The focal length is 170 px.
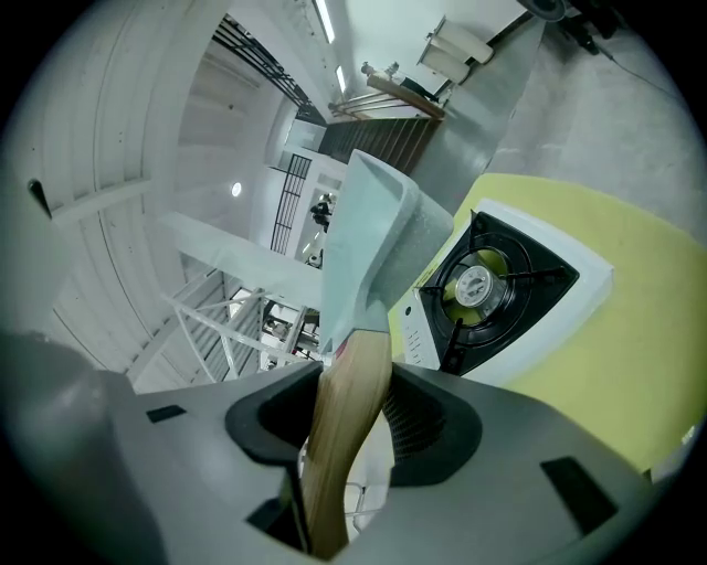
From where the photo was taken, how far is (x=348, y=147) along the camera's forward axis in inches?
137.68

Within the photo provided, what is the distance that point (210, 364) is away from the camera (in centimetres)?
142.6

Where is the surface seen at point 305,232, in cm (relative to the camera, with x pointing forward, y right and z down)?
(685.7, -200.3, -198.9)

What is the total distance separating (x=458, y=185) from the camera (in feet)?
3.693

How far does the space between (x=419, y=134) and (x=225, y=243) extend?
2.985 metres

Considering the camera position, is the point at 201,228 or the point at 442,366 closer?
the point at 442,366

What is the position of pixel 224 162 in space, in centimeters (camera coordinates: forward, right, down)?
(407.0, -427.6, -389.8)

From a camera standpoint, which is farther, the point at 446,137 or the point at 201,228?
the point at 446,137

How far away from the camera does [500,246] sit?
19.5 centimetres

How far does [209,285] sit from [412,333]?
5.368 ft

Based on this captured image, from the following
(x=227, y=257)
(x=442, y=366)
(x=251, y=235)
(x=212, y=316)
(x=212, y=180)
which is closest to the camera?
(x=442, y=366)

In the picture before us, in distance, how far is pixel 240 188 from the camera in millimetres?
5235

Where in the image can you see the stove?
(519, 289)

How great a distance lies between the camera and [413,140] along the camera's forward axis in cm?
209.7

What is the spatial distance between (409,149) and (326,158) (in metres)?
1.332

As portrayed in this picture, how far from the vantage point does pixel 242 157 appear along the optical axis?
4543mm

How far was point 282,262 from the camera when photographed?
1.244 metres

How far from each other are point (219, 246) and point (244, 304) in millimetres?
505
